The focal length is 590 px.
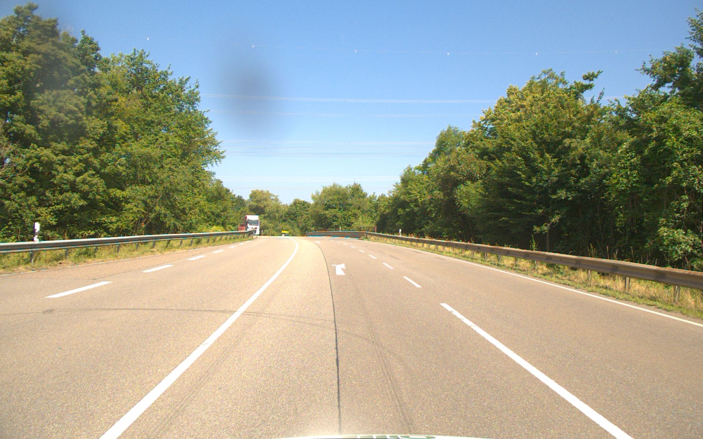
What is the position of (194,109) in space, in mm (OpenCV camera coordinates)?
(-13937, -8703, 50750)

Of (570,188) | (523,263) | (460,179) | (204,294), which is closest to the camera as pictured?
(204,294)

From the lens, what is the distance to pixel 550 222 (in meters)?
32.7

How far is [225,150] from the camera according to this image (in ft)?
233

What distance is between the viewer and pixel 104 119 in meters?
38.4

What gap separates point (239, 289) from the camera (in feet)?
43.2

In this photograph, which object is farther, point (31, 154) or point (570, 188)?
point (31, 154)

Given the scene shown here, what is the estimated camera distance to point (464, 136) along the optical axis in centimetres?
5247

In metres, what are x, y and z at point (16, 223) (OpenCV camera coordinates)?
(-19.76, 0.42, 34.25)

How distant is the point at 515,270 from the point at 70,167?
90.9ft

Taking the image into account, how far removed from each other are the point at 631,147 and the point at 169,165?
115 ft

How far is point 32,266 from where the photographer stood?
57.6 ft

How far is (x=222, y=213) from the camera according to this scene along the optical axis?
211ft

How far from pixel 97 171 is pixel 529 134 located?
27.2m

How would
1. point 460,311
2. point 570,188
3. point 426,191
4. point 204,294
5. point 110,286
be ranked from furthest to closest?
point 426,191 → point 570,188 → point 110,286 → point 204,294 → point 460,311

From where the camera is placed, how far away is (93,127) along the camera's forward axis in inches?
1423

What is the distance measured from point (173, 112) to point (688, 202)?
47577 millimetres

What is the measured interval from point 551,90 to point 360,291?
30.9 metres

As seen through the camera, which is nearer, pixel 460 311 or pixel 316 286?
pixel 460 311

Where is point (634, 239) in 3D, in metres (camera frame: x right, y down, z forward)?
(12.03, 0.95, 25.67)

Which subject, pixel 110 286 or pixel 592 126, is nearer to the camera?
pixel 110 286

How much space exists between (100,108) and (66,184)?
558 cm

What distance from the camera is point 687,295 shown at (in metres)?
12.0
